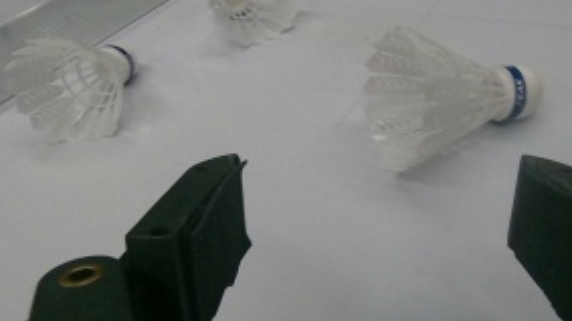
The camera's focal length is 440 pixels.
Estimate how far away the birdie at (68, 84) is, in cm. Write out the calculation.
Physical size ≈ 6.0 cm
Endpoints: (61, 140), (74, 42)
Size in the image = √((74 - 61)² + (140 - 42)²) = 99 px
Depth = focal length × physical size / size in the image = 440 × 6.0 / 99 = 26.7 cm
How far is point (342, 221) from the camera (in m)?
0.185
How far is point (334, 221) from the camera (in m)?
0.186
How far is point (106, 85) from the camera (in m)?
0.275
